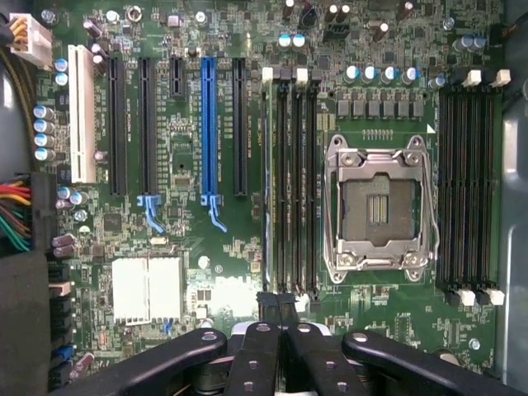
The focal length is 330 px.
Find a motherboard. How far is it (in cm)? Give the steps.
Position in the image: (241, 148)
Opposite edges: (60, 186), (499, 186)
Apparent size = 499 - 60 = 439 px
Real size ≈ 30.5 cm
Depth = focal length × real size / apparent size = 330 × 30.5 / 439 = 22.9 cm
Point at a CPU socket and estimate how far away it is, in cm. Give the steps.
Position in the image: (380, 223)
Opposite edges: (381, 149), (381, 270)
Apparent size = 270 - 149 = 121 px
Real size ≈ 8.3 cm
Depth = focal length × real size / apparent size = 330 × 8.3 / 121 = 22.6 cm
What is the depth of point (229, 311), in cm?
22.7
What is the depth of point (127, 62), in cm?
21.6
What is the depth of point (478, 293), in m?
0.22
